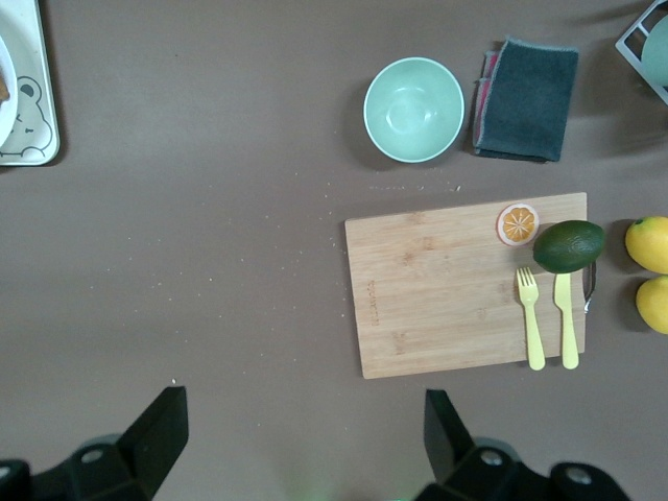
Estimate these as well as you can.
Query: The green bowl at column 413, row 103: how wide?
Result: It measures about 4.7 inches.
